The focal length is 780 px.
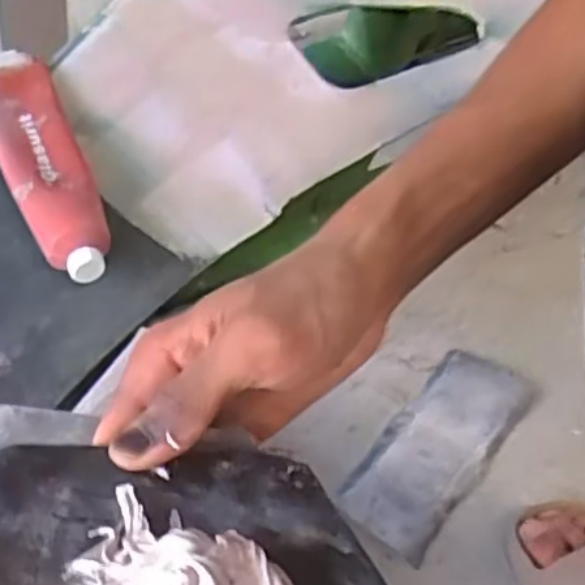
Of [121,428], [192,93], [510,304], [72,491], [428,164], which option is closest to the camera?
[72,491]

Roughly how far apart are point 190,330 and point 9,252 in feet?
0.635

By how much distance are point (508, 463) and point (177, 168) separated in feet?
1.386

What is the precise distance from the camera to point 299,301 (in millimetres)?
269

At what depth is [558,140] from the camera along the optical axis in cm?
36.9

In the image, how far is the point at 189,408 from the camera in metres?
0.253

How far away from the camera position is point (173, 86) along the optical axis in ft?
1.744

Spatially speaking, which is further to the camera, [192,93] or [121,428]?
[192,93]

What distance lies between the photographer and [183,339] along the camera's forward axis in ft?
0.901

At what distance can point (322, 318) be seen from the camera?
10.55 inches

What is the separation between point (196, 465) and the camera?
0.864ft

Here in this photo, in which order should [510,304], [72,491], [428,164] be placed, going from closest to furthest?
[72,491] → [428,164] → [510,304]

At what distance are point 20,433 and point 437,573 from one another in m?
0.473

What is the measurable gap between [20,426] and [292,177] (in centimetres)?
28.2

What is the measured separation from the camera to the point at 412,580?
25.29 inches

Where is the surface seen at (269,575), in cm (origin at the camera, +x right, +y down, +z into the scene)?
(-0.6, 8.3, 22.3)

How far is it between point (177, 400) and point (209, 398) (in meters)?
0.010

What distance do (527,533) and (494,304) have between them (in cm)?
26.0

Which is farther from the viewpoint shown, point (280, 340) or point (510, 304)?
point (510, 304)

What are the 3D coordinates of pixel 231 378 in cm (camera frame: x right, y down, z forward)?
(-2.0, 2.8, 25.3)

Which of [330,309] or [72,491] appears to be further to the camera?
[330,309]

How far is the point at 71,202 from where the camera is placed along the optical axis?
424 millimetres

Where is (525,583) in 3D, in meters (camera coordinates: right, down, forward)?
(0.188, 0.238, 0.648)
